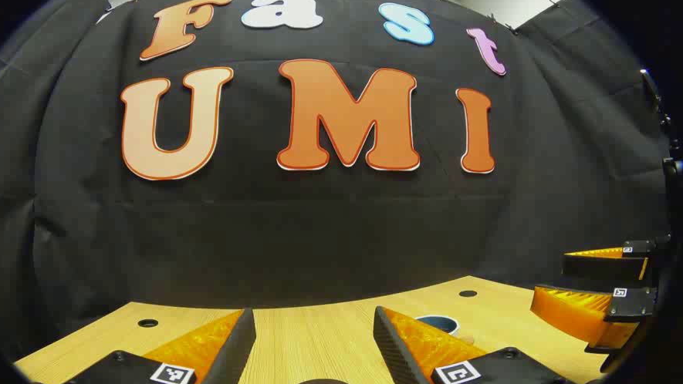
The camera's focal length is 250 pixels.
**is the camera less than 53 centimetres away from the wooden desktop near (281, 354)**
yes

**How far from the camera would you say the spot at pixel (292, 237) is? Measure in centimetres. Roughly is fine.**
Somewhere near 56 centimetres.

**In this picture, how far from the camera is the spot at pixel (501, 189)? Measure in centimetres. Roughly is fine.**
Around 72 centimetres.

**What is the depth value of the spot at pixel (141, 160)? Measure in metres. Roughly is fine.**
Maybe 0.43 metres.

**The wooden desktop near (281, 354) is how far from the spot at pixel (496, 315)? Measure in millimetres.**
My estimate is 461 millimetres.

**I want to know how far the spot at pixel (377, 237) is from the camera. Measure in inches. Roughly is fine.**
It's roughly 24 inches from the lens.

